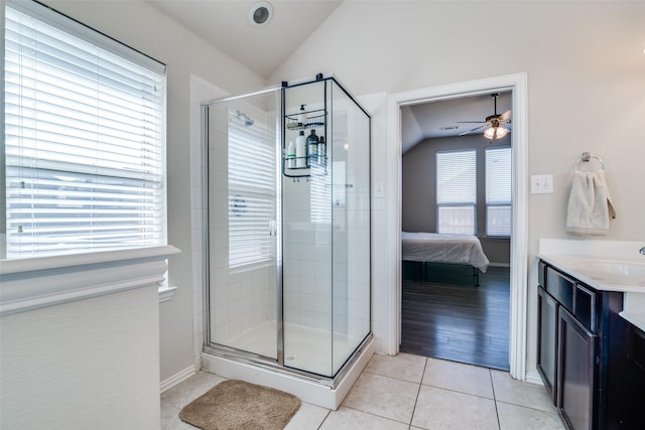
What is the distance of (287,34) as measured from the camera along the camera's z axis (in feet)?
8.30

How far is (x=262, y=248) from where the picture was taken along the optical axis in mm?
2736

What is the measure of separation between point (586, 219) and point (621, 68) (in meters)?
0.95

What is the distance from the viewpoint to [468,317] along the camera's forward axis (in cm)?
319

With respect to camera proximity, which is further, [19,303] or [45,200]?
[45,200]

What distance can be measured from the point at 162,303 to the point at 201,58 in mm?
1755

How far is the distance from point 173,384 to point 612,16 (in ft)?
12.0

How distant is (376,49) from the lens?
7.99 ft

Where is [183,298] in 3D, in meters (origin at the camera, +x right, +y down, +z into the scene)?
(-0.97, 0.59, 2.08)

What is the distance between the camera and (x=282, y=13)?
2.33 metres

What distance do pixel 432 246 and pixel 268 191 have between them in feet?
10.3

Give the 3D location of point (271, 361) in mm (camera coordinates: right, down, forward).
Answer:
(-345, 990, 2004)

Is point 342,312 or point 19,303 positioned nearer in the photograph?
point 19,303

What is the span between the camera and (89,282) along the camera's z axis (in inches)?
23.5

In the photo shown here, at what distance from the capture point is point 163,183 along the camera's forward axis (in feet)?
6.36

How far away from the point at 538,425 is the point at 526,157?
1597 mm

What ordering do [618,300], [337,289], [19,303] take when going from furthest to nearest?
1. [337,289]
2. [618,300]
3. [19,303]

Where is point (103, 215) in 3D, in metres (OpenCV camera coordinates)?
(-1.20, 0.00, 1.62)

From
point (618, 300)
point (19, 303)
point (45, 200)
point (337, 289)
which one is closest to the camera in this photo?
point (19, 303)

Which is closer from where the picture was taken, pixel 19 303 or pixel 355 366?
pixel 19 303

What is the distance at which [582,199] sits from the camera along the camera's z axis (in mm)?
1815

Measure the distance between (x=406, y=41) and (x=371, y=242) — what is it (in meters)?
1.63

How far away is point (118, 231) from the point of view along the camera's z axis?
5.54ft
